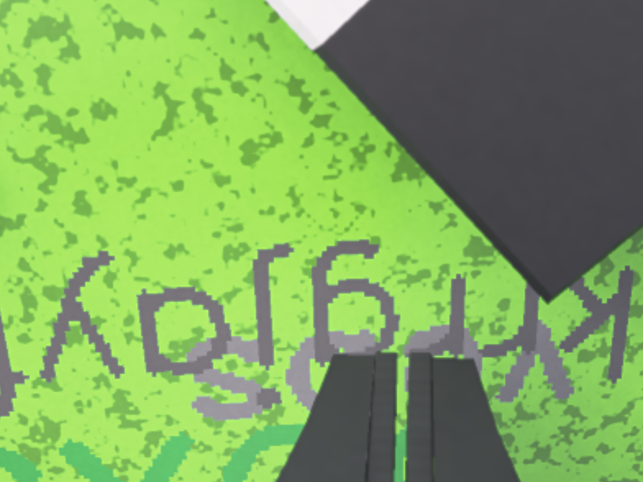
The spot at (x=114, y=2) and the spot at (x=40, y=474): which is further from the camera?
spot at (x=40, y=474)
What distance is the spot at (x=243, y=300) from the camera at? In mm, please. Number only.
108
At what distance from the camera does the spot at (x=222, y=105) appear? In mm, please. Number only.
100
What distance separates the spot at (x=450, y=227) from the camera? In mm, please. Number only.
106
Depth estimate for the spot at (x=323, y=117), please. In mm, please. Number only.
101
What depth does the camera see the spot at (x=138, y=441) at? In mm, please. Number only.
115
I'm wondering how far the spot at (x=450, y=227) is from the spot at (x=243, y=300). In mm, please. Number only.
26
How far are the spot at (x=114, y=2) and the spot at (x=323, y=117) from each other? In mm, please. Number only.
24
